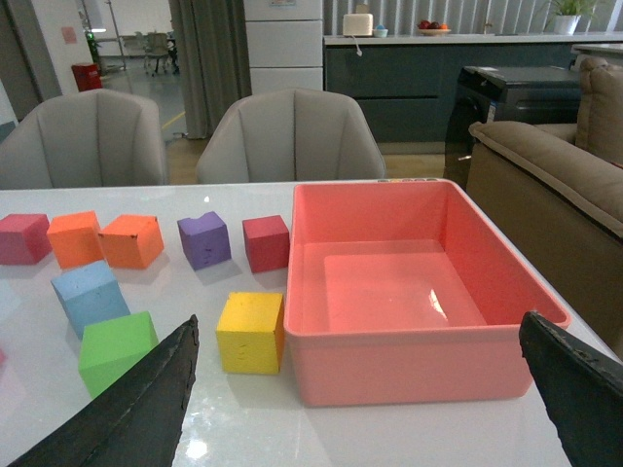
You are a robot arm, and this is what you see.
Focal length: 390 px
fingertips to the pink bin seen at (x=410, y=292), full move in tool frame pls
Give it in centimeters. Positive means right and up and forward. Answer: 12.4, -25.8, 34.4
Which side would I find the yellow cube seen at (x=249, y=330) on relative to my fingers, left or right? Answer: left
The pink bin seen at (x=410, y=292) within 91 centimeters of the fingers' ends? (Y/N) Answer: Y
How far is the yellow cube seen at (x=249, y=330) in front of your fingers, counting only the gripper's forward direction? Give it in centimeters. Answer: 20.7
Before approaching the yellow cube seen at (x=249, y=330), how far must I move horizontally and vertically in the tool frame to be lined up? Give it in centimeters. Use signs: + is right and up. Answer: -7.0, -19.8
